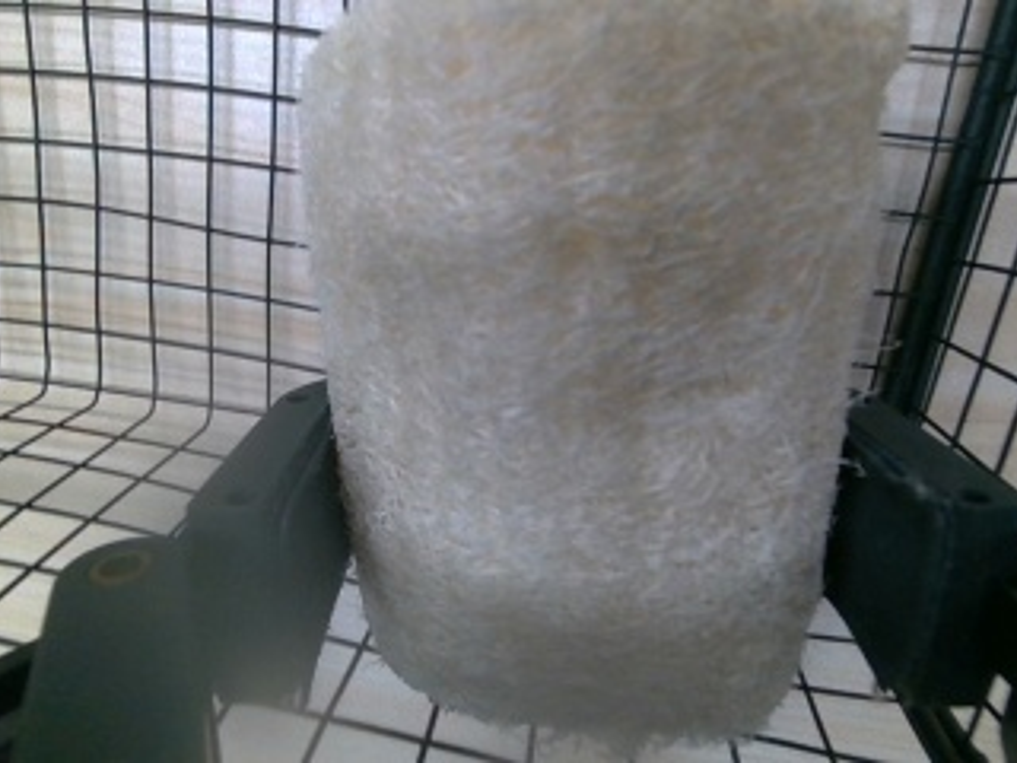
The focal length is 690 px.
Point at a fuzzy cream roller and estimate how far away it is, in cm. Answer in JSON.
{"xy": [589, 163], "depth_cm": 5.4}
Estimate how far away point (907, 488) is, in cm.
7.2
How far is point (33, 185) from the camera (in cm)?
14.4
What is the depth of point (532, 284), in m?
0.058
